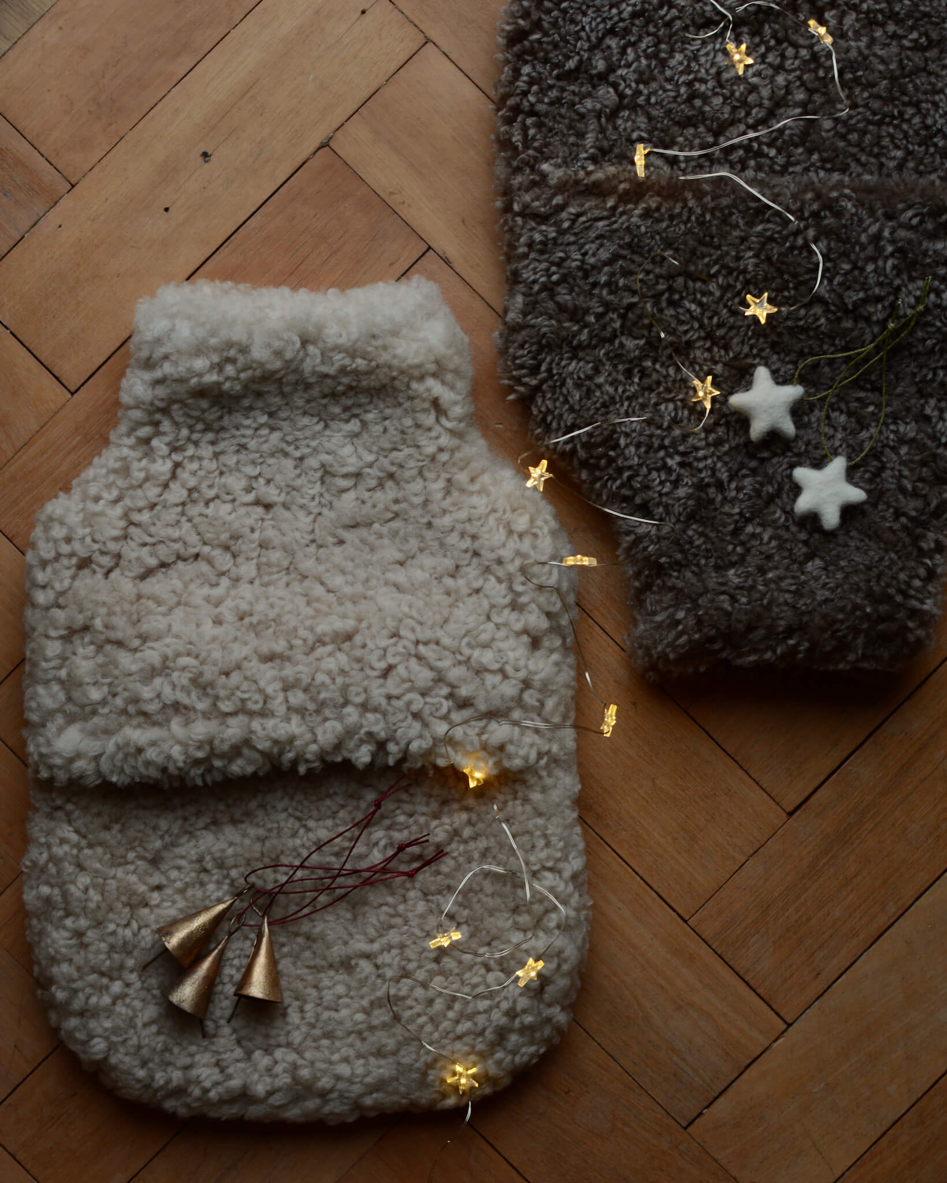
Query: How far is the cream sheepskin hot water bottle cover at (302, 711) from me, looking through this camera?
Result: 46.4 cm.
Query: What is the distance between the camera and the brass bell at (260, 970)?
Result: 46.2 cm.
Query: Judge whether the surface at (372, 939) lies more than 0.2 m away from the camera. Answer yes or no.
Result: Yes.
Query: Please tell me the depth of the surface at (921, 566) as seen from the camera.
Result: 48.2 cm.
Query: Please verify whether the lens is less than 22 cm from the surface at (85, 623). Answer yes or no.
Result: No.
